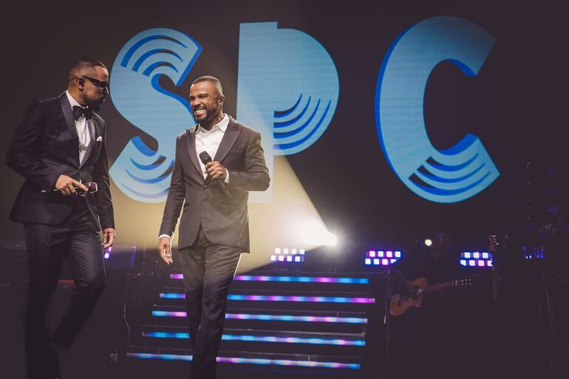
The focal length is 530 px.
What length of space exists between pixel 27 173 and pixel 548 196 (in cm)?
422

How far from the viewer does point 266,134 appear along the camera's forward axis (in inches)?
289

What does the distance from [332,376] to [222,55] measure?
4822 mm

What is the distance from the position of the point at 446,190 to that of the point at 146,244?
4288 mm

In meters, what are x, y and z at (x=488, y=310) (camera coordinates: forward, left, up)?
(5.54, -2.14, -1.28)

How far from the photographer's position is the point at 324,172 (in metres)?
7.46

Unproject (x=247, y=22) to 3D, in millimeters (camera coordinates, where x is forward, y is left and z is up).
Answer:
(7605, 540, 2417)

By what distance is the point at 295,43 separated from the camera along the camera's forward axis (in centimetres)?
738

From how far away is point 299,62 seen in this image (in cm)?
732

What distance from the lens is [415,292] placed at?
5926 millimetres

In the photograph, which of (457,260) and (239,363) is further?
(457,260)

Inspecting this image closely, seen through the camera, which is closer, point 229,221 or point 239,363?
point 229,221

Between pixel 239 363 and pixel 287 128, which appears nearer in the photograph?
pixel 239 363

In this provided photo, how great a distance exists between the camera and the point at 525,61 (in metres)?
7.07

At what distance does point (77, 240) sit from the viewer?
2875 millimetres

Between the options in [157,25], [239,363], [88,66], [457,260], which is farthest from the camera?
[157,25]

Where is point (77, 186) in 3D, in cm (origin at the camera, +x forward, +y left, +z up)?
(271, 106, 2)

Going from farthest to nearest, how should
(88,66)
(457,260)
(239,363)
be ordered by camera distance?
(457,260) → (239,363) → (88,66)

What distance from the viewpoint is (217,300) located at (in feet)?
9.64

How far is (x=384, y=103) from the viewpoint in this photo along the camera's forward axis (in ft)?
23.8

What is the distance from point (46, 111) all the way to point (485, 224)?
19.2 feet

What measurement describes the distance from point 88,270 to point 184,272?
1.80ft

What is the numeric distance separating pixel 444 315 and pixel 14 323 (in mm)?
4637
